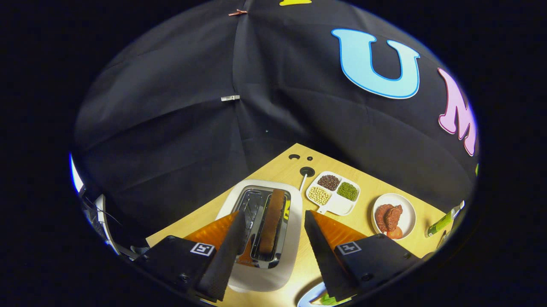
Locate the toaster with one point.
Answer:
(265, 238)

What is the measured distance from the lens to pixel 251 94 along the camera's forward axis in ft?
2.14

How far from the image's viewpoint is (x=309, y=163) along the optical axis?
522 mm

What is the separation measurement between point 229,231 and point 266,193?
12.1cm

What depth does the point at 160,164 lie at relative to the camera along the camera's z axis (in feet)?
1.65

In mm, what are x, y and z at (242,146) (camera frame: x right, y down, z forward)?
(-219, -95, 860)

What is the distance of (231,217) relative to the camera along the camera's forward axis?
0.418 feet

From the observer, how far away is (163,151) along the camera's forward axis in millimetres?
499

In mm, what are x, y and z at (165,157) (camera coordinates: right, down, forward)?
(-540, -9, 517)

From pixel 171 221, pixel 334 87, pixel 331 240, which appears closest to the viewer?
pixel 331 240

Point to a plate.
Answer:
(310, 296)

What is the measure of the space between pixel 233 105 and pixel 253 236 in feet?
2.42

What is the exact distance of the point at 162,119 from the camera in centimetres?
42.8

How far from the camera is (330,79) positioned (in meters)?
0.40

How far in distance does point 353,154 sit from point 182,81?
826 millimetres

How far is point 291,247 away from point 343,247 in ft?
0.33

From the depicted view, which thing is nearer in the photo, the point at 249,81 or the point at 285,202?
the point at 285,202

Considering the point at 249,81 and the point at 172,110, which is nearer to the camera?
the point at 172,110

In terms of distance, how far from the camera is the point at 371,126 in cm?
40.1
